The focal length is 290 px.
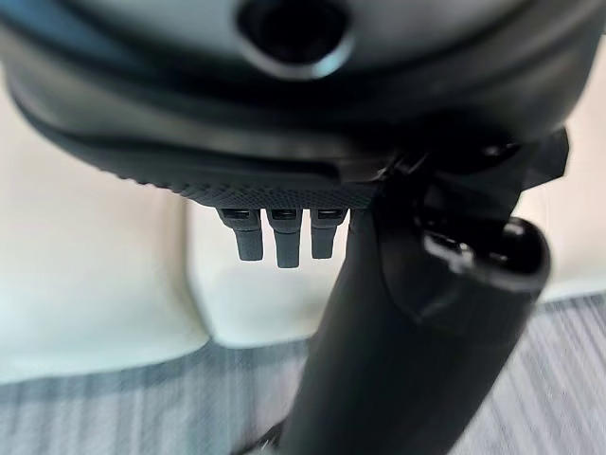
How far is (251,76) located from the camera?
0.044 meters

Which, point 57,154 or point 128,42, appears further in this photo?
point 57,154

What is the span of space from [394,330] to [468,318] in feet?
0.049

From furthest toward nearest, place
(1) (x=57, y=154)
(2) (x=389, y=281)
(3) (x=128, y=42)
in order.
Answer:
(1) (x=57, y=154)
(2) (x=389, y=281)
(3) (x=128, y=42)

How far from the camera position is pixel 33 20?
0.125 feet

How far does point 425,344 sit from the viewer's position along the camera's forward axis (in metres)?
0.061

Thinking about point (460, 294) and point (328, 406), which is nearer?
point (460, 294)

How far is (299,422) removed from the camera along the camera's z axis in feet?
0.292

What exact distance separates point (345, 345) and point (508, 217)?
0.047m

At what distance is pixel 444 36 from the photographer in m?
0.040

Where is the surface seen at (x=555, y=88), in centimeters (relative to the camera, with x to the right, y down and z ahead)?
(4.1, -2.6, 4.8)

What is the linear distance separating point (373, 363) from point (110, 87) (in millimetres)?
74

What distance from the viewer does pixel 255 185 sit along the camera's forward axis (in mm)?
67

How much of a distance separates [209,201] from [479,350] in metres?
0.076

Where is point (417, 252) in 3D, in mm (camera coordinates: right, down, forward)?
(20, 3, 58)

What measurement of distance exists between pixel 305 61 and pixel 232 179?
0.030m

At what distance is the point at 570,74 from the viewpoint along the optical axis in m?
0.048

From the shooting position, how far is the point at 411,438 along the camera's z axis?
0.072m

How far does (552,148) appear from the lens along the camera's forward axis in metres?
0.058

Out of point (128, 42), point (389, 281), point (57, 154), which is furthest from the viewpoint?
point (57, 154)

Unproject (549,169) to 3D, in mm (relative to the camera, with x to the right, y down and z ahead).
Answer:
(50, -15, 61)

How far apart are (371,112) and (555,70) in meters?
0.030

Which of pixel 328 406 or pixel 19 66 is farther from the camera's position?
pixel 328 406
